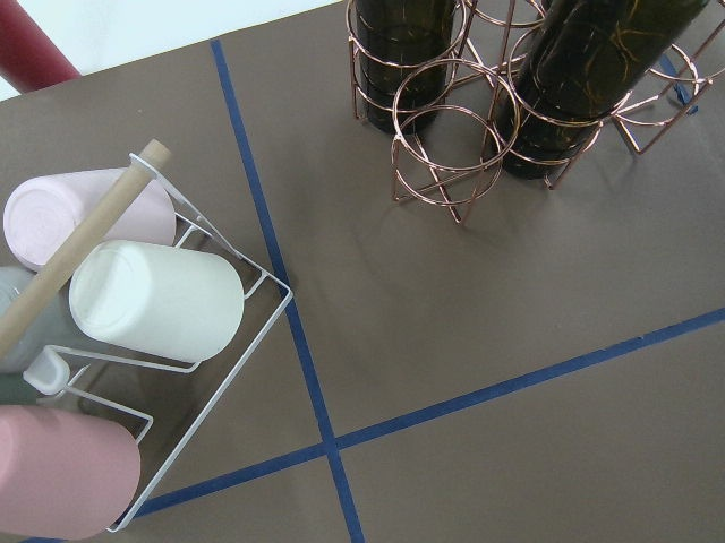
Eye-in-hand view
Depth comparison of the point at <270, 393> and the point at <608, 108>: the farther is the point at <270, 393>.
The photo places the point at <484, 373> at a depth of 0.43m.
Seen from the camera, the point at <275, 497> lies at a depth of 0.41m.
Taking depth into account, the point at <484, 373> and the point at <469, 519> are 0.11m apart.
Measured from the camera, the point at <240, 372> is 0.43m away.
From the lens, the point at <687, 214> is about 0.46m away.
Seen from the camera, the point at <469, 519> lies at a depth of 0.40m.
